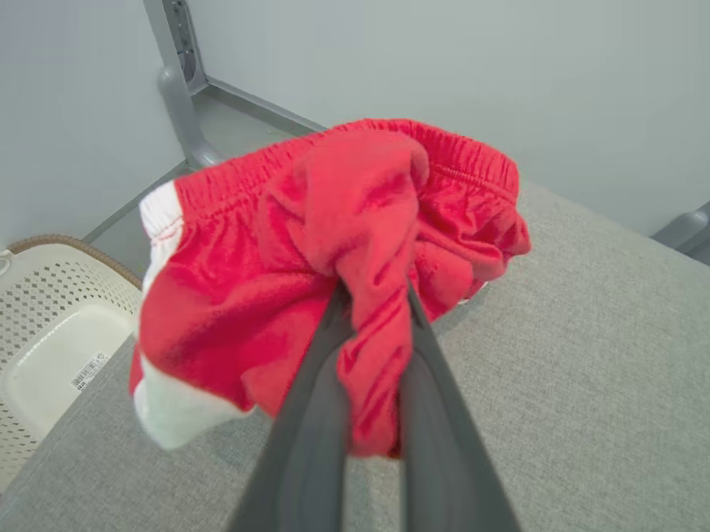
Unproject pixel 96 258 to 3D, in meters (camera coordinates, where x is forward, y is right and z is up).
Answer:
(0.484, -0.347, 0.009)

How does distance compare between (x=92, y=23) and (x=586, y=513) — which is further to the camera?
(x=92, y=23)

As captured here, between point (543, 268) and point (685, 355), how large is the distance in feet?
0.370

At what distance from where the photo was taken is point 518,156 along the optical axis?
1.947 ft

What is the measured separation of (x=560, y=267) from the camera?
0.913 feet

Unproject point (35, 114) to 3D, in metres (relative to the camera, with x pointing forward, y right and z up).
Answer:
(0.415, -0.380, 0.180)

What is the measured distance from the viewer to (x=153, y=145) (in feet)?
1.934

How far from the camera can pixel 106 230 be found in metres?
0.611

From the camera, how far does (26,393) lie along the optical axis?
1.722ft

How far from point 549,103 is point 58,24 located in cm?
63.4

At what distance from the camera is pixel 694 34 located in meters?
0.376

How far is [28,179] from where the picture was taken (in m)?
0.447

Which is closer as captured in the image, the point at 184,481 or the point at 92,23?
the point at 184,481

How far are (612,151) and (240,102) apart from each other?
735 mm

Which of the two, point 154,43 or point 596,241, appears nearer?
point 596,241

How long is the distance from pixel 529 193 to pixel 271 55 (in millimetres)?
584

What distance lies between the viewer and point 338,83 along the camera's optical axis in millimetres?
654
